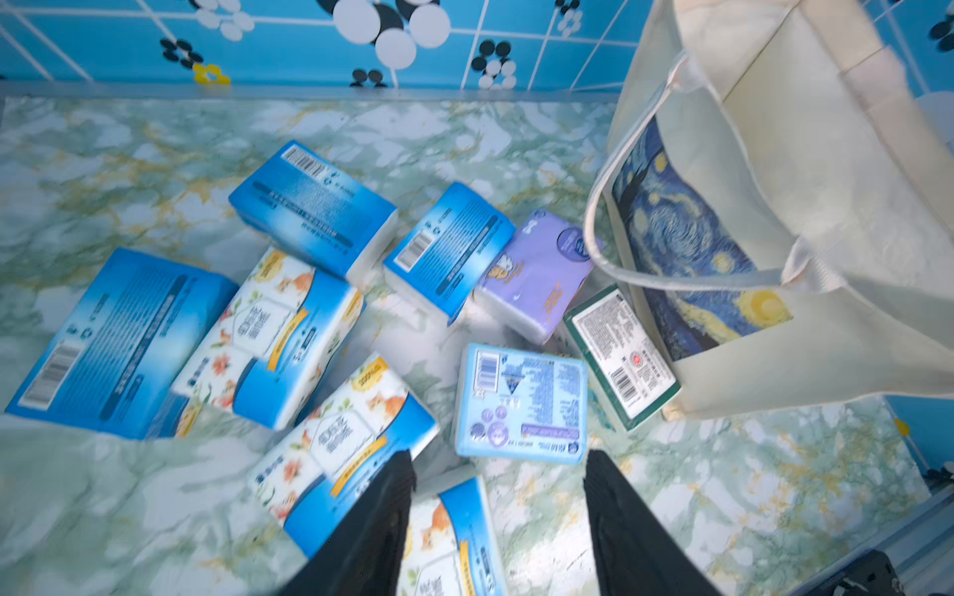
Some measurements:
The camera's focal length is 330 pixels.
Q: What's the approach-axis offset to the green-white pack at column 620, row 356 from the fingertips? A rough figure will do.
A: 249 millimetres.
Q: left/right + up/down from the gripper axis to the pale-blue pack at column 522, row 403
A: 31 millimetres to the right, then 174 millimetres down.
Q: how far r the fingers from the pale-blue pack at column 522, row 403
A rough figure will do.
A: 260 millimetres.
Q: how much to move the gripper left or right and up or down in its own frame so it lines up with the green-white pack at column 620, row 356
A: 149 millimetres to the right, then 163 millimetres down.
